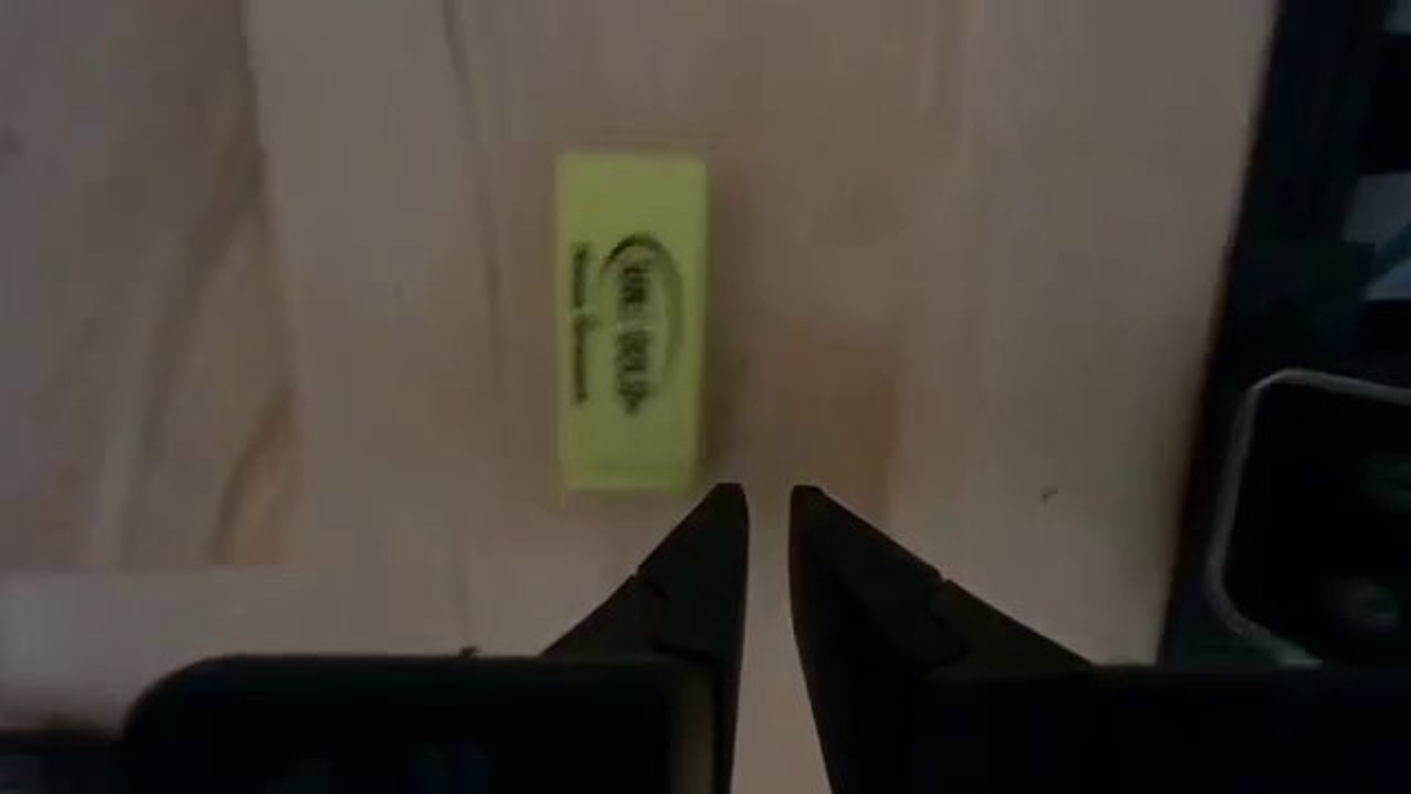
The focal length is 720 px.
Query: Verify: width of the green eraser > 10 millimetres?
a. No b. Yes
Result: b
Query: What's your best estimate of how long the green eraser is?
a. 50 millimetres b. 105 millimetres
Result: a
